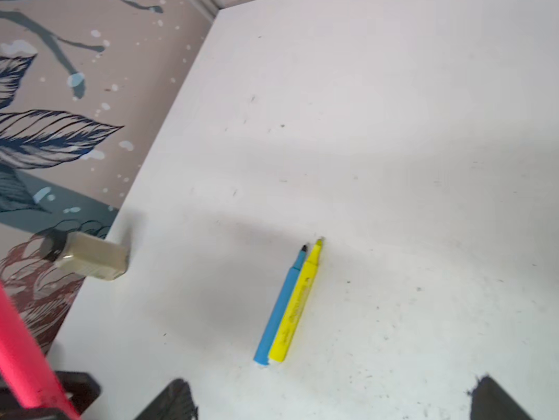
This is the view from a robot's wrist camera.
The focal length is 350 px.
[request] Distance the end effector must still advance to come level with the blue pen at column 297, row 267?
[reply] about 23.9 centimetres
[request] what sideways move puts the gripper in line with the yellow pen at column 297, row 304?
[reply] left by 3.2 centimetres
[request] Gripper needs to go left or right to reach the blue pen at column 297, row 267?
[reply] left
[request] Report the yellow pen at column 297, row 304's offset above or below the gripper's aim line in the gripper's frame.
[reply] down by 16.7 centimetres
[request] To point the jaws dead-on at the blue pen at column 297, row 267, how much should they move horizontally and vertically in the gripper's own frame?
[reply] left by 3.3 centimetres, down by 14.6 centimetres
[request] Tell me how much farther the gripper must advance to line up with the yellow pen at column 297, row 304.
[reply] about 21.0 centimetres
